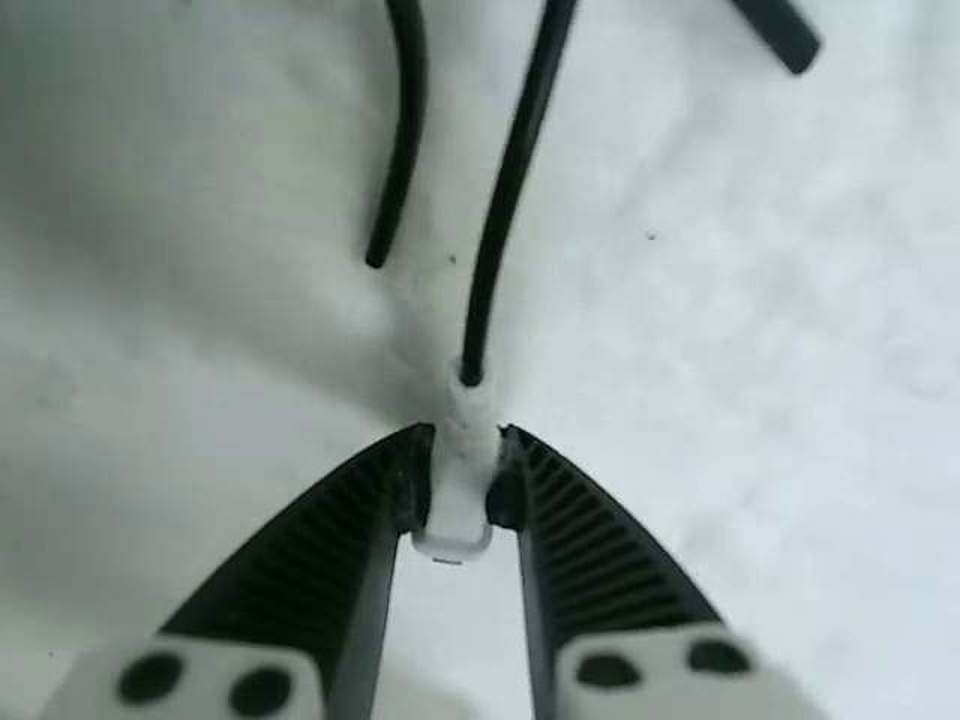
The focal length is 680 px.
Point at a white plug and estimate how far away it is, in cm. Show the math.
Pixel: (465, 458)
Edge pixels: (431, 457), (496, 471)
Span in the image = √((496 - 431)² + (471 - 457)²) = 66 px
True span ≈ 1.2 cm
Depth = focal length · true span / span in the image = 680 · 1.2 / 66 = 12.4 cm
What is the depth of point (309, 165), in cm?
9.8
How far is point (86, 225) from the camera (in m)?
0.106
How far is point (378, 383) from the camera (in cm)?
12.3
